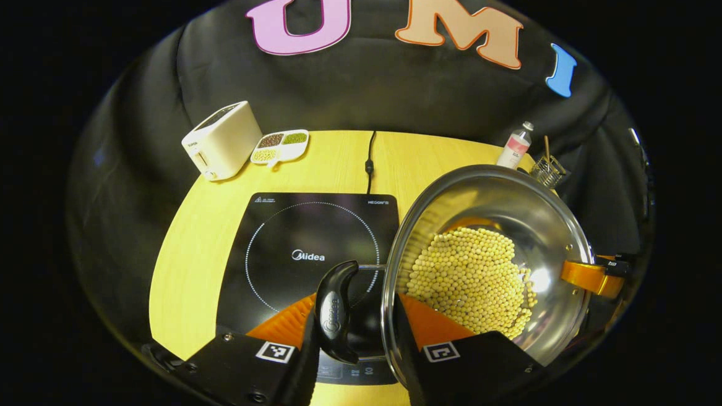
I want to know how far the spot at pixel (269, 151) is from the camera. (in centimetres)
47.9 cm
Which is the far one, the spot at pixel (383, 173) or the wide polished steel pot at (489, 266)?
The spot at pixel (383, 173)
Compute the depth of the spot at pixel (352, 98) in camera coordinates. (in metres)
0.474 m
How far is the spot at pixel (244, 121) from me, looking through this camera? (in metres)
0.427 m
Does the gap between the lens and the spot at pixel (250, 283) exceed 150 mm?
Yes
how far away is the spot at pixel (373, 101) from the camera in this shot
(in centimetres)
48.1 cm
